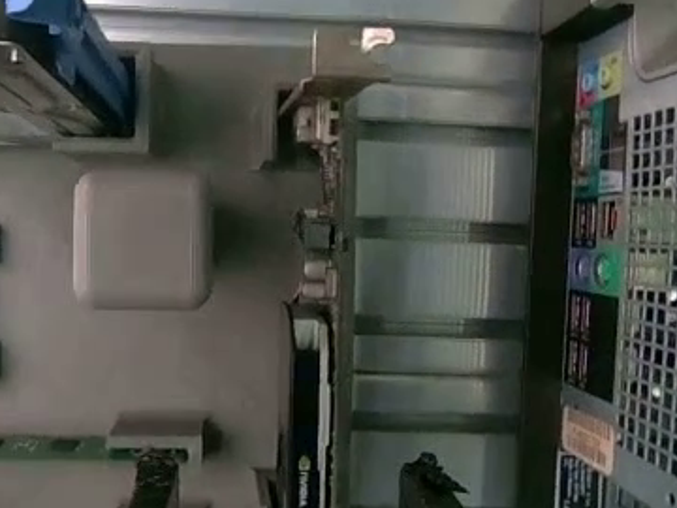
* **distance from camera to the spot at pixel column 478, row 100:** 31.2 centimetres.
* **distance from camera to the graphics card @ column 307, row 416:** 22.3 centimetres.
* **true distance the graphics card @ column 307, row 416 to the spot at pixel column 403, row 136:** 13.5 centimetres.
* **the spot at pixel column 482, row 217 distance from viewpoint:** 31.4 centimetres.
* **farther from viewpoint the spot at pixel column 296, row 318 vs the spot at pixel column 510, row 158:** The spot at pixel column 510, row 158.
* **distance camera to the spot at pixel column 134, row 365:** 28.9 centimetres.
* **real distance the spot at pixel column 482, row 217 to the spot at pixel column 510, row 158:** 2.7 centimetres.
